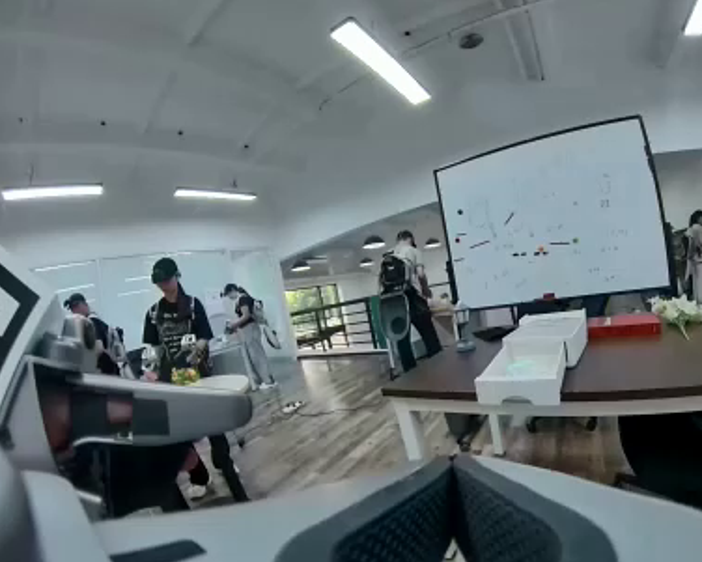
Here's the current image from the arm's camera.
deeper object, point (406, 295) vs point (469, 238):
point (406, 295)
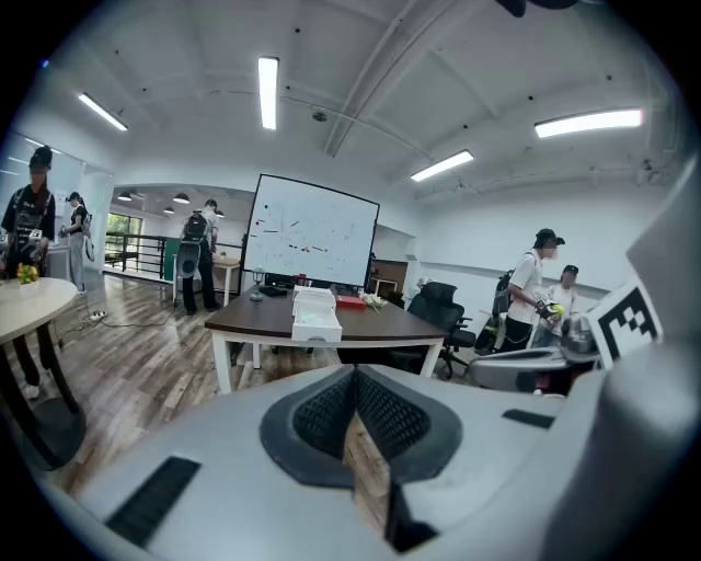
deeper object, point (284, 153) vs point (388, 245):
point (388, 245)
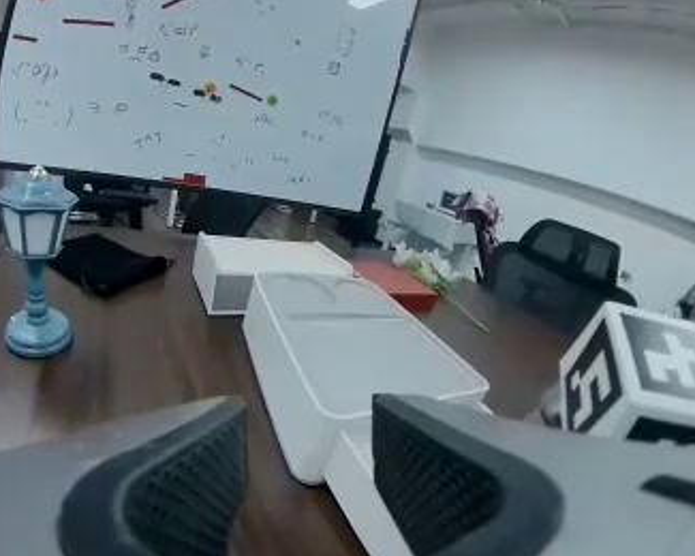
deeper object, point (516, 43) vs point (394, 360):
point (516, 43)
